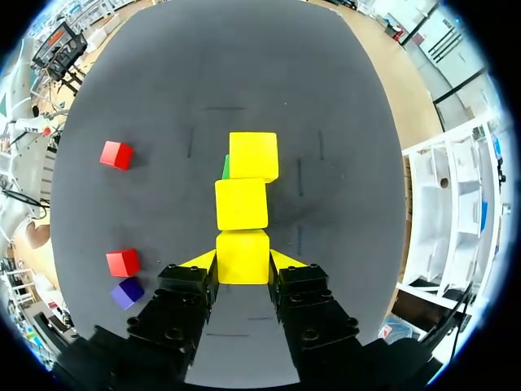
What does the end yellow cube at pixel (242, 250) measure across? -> 0.029 meters
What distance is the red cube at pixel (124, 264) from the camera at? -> 0.142 meters
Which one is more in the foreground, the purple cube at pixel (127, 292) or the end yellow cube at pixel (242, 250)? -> the end yellow cube
